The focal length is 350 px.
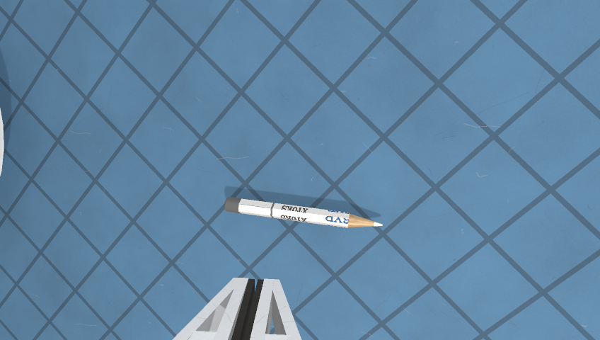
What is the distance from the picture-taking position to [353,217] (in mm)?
228

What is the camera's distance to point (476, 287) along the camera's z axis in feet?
0.73

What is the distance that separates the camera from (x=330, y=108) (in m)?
0.23

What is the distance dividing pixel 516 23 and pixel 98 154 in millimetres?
297

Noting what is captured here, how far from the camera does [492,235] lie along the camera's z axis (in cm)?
21.7

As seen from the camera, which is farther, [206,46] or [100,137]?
[100,137]

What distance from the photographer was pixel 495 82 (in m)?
0.20

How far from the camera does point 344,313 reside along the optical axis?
247 millimetres

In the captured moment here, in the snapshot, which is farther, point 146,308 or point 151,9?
point 146,308

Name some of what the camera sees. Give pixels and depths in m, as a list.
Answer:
- pencil (296,213): 0.234 m

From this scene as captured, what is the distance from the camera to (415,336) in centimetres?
23.7

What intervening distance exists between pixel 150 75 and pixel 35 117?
0.11 meters

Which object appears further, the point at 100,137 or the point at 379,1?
the point at 100,137

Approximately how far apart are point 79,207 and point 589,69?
36.0cm

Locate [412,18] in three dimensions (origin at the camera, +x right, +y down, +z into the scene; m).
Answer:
(0.067, -0.090, 0.211)

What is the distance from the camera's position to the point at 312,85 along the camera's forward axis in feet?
0.76

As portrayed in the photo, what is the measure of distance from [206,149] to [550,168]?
218mm

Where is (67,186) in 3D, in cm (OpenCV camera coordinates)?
(-18.9, 1.4, 28.7)
